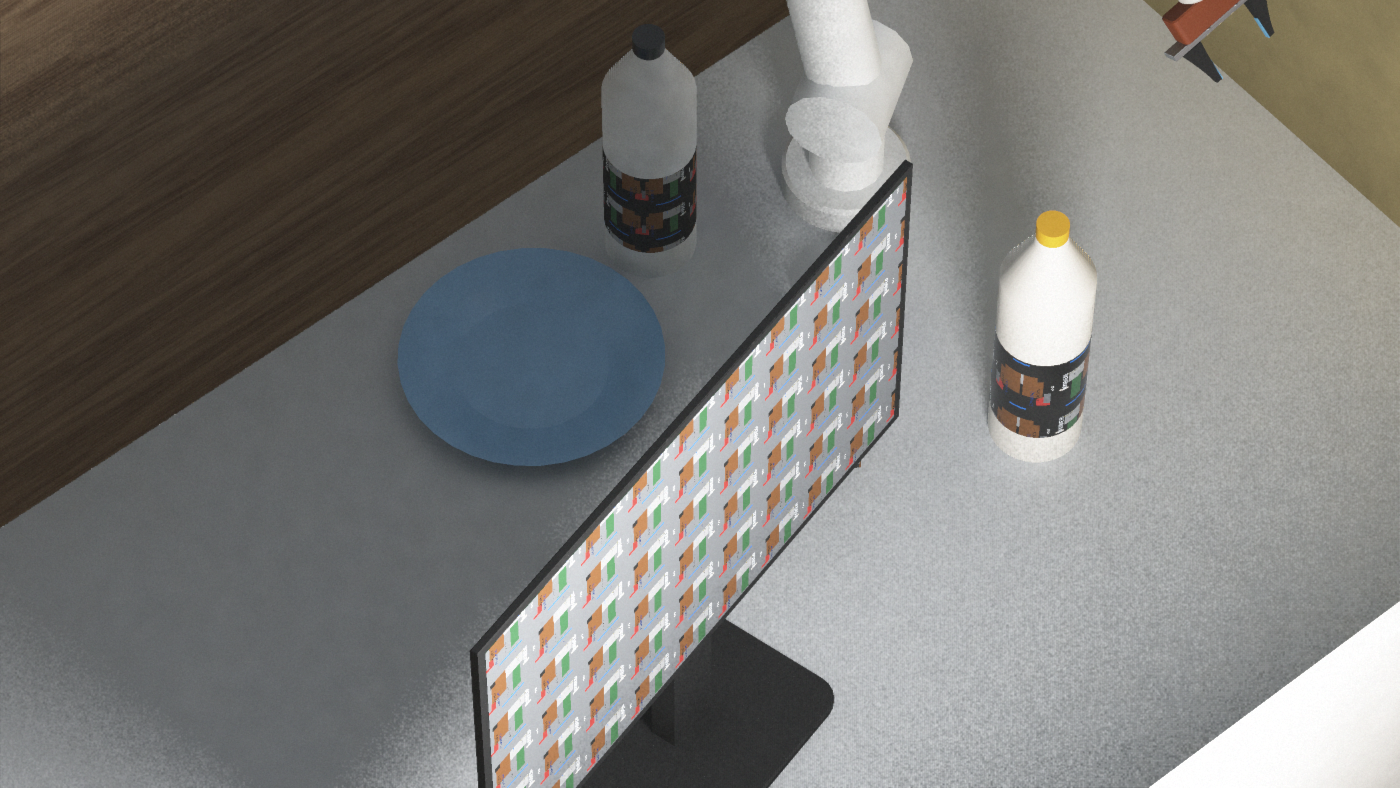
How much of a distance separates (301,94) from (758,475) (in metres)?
0.797

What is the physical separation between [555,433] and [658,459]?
25.11 inches

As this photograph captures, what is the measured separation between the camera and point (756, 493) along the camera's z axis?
462.0 cm

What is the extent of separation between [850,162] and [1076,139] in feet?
0.884

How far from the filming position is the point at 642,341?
199.06 inches

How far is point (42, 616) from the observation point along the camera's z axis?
192.77 inches

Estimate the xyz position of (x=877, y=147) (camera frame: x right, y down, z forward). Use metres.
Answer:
(0.166, -0.231, 5.034)

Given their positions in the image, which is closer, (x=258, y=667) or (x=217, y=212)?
(x=258, y=667)

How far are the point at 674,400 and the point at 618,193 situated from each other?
0.201 meters

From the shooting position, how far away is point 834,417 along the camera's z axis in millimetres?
4693

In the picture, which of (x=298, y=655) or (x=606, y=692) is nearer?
(x=606, y=692)

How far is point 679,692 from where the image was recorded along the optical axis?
4.744 meters

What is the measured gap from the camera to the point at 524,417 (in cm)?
501.9

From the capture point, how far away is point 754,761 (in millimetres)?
4798

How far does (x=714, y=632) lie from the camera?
15.997ft

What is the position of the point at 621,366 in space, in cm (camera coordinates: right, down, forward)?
(-7.4, -2.6, 504.8)
